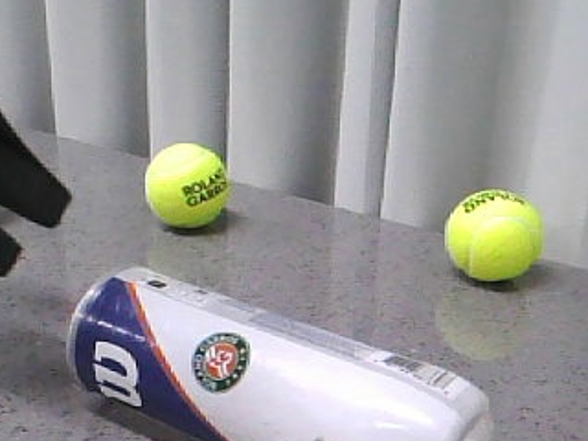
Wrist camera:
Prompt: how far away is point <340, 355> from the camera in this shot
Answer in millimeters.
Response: 405 millimeters

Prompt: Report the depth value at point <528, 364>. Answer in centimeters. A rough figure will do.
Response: 55 centimeters

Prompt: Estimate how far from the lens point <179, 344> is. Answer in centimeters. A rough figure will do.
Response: 43 centimeters

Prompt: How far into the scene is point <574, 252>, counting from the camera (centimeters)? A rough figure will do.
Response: 70 centimeters

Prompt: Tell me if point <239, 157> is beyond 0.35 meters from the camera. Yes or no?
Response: yes

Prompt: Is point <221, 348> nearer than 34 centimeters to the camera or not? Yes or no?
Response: no

